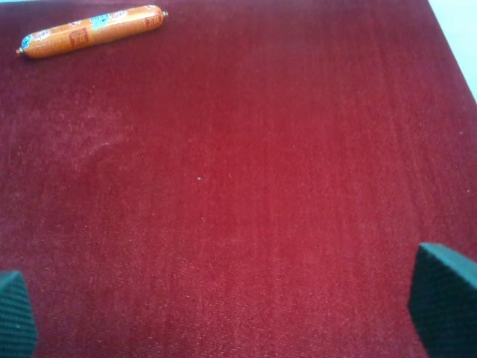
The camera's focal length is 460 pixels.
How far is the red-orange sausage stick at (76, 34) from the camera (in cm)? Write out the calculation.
Real size ≈ 18.2 cm
Endpoints: (16, 50), (167, 12)
Apparent size = √((167 − 16)² + (50 − 12)²) = 156 px
Distance from the camera = focal length × real size ÷ apparent size = 460 × 18.2 ÷ 156 = 53.7 cm
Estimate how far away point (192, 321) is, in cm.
36.7
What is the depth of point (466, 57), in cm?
56.7
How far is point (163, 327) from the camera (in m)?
0.36
